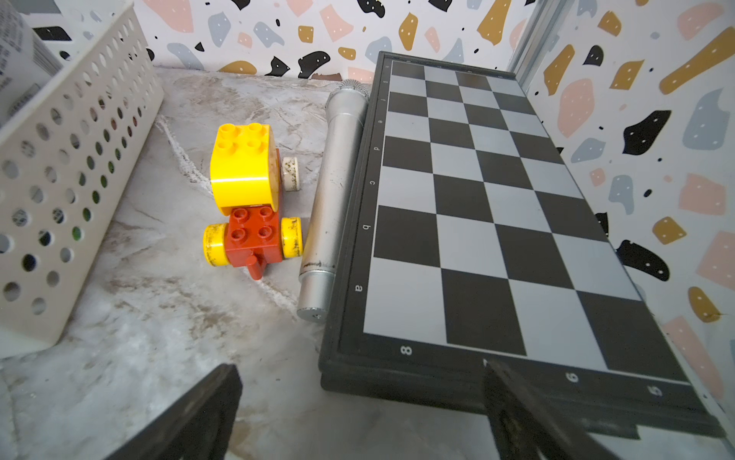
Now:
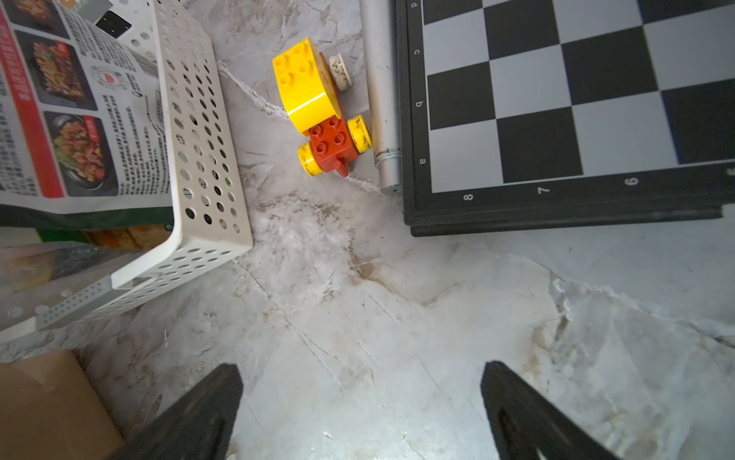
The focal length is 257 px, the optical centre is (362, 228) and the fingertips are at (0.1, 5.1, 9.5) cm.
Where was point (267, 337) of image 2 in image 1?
out of view
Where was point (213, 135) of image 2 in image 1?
[96, 171]
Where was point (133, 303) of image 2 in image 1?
out of view
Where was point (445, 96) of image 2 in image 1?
[393, 229]
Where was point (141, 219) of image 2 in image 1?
out of view
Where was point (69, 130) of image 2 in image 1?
out of view
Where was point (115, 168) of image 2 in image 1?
out of view
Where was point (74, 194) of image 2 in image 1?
out of view
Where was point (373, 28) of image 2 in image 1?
[335, 150]
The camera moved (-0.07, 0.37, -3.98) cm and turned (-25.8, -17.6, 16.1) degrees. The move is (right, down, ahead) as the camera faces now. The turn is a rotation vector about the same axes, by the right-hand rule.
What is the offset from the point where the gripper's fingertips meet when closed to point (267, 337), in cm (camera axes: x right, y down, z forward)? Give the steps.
In image 1: out of view, so can't triangulate
Depth by eye ≈ 22.4 cm
Right of the camera ≈ -8.3 cm
Down from the camera ≈ 8.8 cm
Offset = (right, down, depth) - fingertips = (-8.3, 8.8, 22.4) - (0.1, 5.1, 9.5) = (-8.4, 3.7, 12.9) cm
Would the fingertips close on that exact spot? no
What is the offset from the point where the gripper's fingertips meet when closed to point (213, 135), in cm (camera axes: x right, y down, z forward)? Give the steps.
In image 1: (96, 171)
Lens distortion: small
With the camera's turn undone = (96, 171) rotated by (25.8, 17.6, -16.1) degrees = (182, 125)
Shift in x = 182 - 213 = -31 px
Pixels from centre = 182 - 362 = -180 px
Depth = (focal length * move right - pixels from centre * move ahead) / shift = (257 * (-0.07) - (-180) * (-3.98)) / (-31) = (-17.99 - 716.4) / (-31) = -734.39 / (-31) = 23.7 cm
Right of the camera ≈ -13.7 cm
Down from the camera ≈ -8.0 cm
Offset = (right, down, depth) - fingertips = (-13.7, -8.0, 23.7) - (0.1, 5.1, 9.5) = (-13.8, -13.1, 14.2) cm
Would the fingertips close on that exact spot? no
